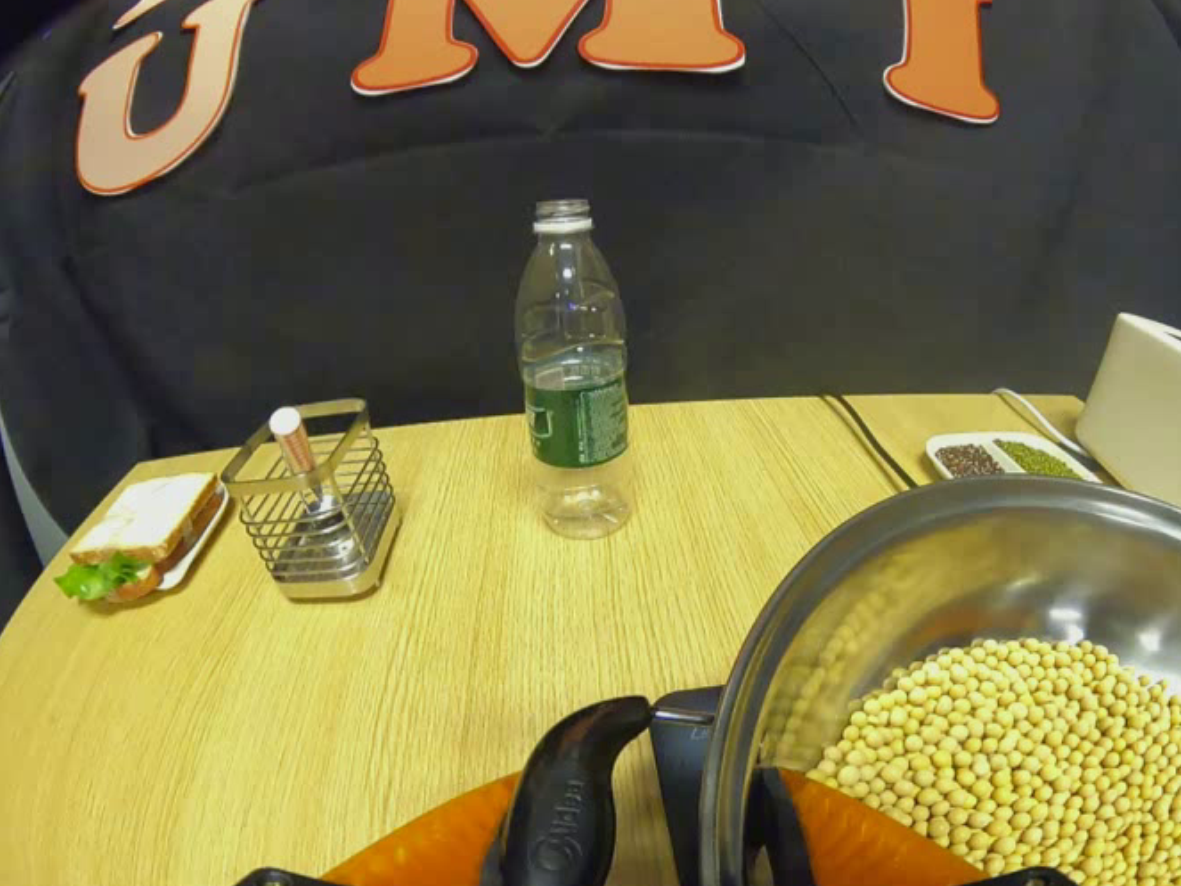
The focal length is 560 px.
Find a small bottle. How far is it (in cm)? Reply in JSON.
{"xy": [567, 296], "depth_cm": 25.1}
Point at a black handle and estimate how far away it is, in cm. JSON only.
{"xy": [558, 840], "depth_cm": 8.7}
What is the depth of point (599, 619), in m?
0.275
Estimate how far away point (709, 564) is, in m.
0.314
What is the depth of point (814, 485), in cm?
38.8
